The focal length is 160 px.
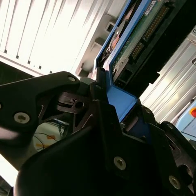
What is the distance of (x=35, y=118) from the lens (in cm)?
7.3

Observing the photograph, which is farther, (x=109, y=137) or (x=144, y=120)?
(x=144, y=120)

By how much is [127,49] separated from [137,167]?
9.7 cm

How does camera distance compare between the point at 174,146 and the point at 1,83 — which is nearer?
the point at 174,146

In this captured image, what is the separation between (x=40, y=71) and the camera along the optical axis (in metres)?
0.577

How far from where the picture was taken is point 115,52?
16.0cm

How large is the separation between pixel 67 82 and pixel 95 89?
0.020m

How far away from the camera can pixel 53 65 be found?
56.3 cm

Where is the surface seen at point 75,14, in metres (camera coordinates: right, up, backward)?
(-0.066, 0.249, -0.476)

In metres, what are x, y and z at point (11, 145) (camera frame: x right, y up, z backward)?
(-0.037, -0.020, -0.069)

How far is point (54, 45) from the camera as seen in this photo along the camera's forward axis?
528 mm

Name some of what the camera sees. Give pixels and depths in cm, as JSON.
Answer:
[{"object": "disk", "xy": [134, 40], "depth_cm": 13.0}, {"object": "red button", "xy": [195, 111], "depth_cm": 57.1}]

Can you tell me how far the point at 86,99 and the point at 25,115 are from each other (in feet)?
0.154

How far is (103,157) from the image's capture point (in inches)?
2.65

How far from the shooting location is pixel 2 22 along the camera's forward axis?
0.498m

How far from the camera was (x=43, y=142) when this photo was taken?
176.0cm
